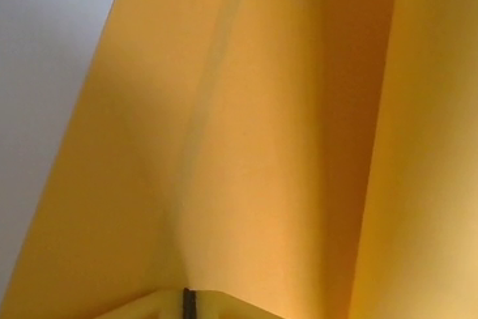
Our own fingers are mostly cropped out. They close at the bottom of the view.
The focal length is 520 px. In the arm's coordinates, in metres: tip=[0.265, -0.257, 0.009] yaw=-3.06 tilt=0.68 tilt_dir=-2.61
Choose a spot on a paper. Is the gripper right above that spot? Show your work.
Paper: pixel (289, 72)
Going straight down, the gripper lands at: (182, 310)
Gap right in the picture ≈ 0.026 m
Gap up in the picture ≈ 0.043 m
Picture right, in the arm's axes = (cos(yaw), sin(yaw)) = (cos(-3.06), sin(-3.06)) = (-0.997, -0.082)
Picture up, in the arm's axes = (-sin(yaw), cos(yaw)) = (0.082, -0.997)
Move = gap right · picture right + gap up · picture up = 0.026 · (-0.997, -0.082) + 0.043 · (0.082, -0.997) = (-0.022, -0.045) m
New position = tip + move = (0.265, -0.257) + (-0.022, -0.045) = (0.243, -0.302) m
Distance to move = √((-0.022)² + (-0.045)²) = 0.050 m
Lined up (within 0.02 m)? 0.050 ≥ 0.02, so no
